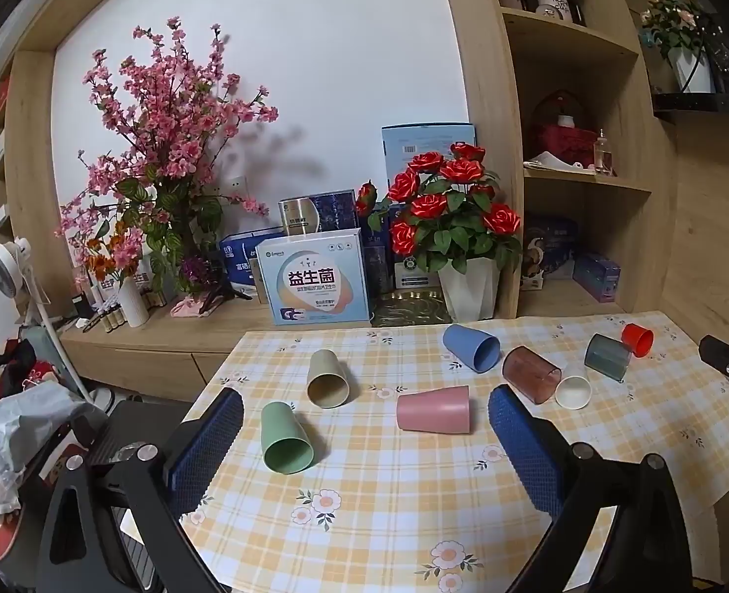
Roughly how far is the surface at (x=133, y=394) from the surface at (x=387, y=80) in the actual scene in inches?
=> Just about 62.0 inches.
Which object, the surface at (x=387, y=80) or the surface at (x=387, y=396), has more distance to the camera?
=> The surface at (x=387, y=80), I'd say.
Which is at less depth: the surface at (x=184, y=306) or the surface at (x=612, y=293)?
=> The surface at (x=612, y=293) is nearer.
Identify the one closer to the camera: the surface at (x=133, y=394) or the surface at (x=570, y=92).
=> Looks like the surface at (x=570, y=92).
